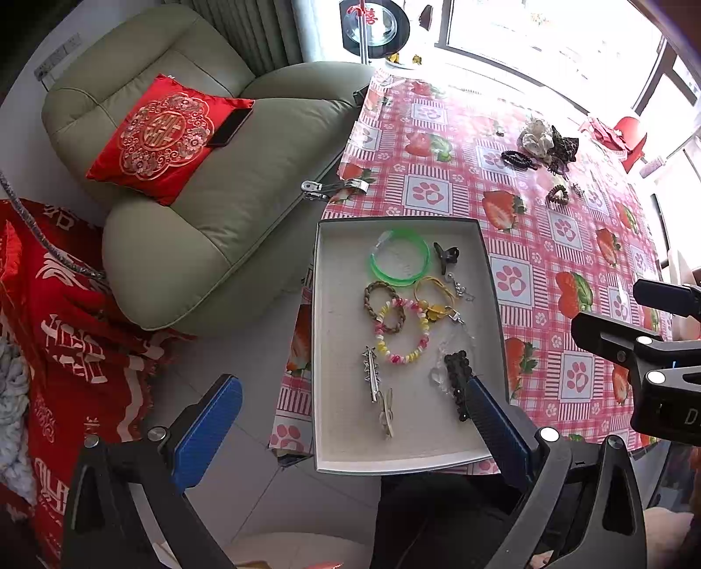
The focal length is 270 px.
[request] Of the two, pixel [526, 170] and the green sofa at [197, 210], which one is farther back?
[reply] the green sofa at [197, 210]
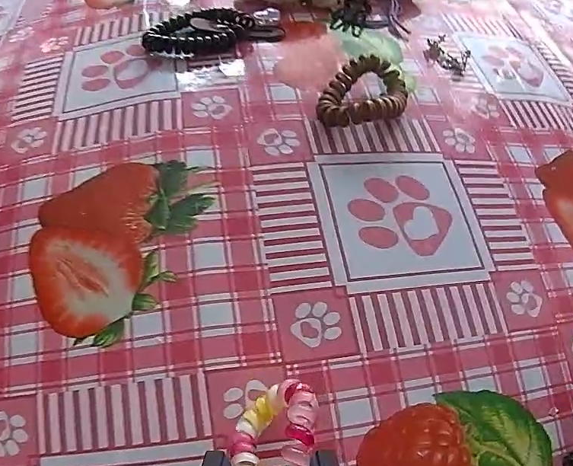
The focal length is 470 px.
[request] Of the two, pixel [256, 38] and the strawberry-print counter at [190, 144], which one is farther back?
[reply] pixel [256, 38]
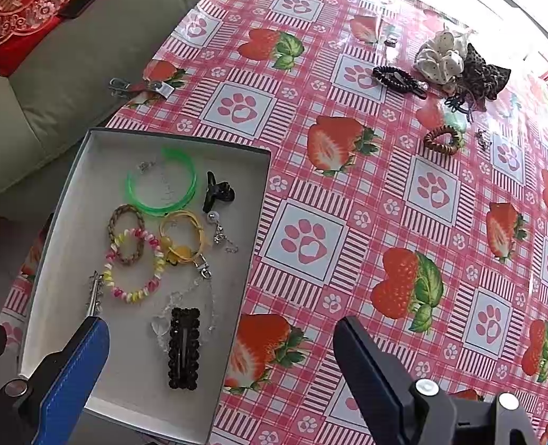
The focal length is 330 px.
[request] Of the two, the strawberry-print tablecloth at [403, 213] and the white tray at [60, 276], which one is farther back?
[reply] the strawberry-print tablecloth
